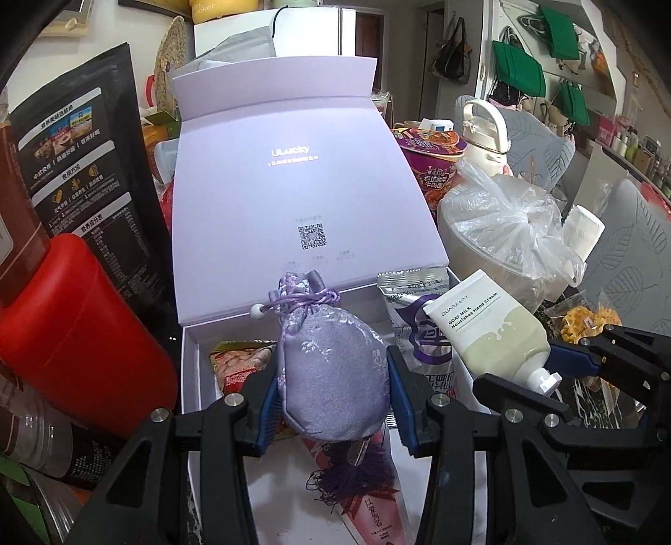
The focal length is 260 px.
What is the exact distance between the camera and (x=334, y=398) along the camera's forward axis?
0.269 ft

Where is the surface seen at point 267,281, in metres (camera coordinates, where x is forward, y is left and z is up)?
(0.178, 0.047, 0.001)

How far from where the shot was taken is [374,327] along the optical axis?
225 millimetres

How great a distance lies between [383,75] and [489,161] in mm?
3512

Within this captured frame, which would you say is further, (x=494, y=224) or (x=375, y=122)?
(x=375, y=122)

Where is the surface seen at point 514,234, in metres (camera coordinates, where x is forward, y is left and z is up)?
(0.183, -0.158, 0.043)

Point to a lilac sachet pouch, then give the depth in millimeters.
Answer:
(333, 377), 85 millimeters

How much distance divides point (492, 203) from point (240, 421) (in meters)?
0.25

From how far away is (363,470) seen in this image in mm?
134

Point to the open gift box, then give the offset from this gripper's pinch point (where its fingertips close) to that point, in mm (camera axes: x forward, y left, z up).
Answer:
[191,369], offset (21, 98, -24)

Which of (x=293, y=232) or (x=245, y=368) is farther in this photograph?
(x=293, y=232)

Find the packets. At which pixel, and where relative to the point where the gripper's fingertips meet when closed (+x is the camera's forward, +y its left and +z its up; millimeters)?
[424, 330], offset (45, -65, 1)

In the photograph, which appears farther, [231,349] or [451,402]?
[231,349]

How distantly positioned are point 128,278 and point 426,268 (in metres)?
0.26

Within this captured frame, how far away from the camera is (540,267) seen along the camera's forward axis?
0.17 meters

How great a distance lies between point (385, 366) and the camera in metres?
0.10

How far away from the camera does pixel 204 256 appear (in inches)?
6.89

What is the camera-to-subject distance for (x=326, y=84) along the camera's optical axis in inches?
8.90

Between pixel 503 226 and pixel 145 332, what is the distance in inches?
12.14

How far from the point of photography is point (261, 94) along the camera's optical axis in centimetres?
21.4
